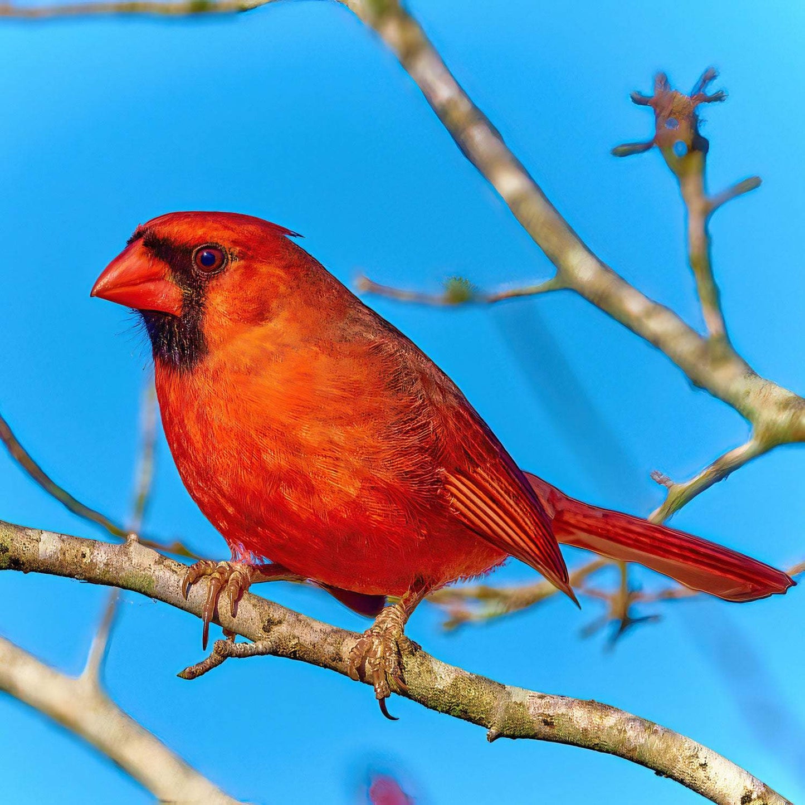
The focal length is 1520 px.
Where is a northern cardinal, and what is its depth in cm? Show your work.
Location: (347, 439)
Opposite edges: (101, 280), (754, 599)
Size in the image = √((754 - 101)² + (599 - 280)²) = 727 px
True size ≈ 21.2 cm
Depth = focal length × true size / size in the image = 1520 × 21.2 / 727 = 44.3 cm
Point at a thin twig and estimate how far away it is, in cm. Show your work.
Location: (457, 292)
Opposite edges: (358, 289), (562, 286)
Size in the image = √((562 - 358)² + (289 - 286)²) = 204 px
True size ≈ 6.5 cm
Depth = focal length × true size / size in the image = 1520 × 6.5 / 204 = 48.4 cm
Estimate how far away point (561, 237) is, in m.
0.482
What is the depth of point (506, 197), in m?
0.483
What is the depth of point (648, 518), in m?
0.478
